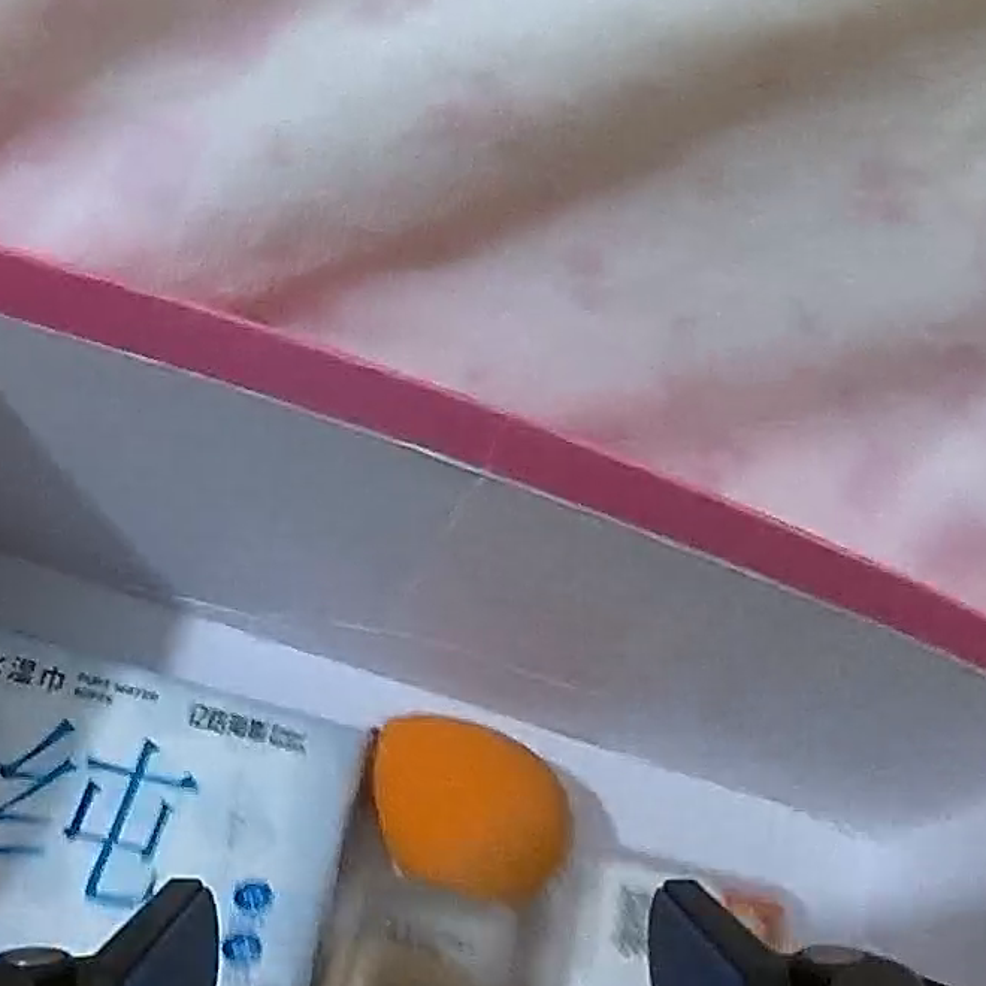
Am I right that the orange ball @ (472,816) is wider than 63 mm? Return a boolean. False
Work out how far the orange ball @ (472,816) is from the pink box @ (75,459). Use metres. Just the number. 0.109
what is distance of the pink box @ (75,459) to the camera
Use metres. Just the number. 0.216
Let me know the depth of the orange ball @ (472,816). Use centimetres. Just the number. 23.1
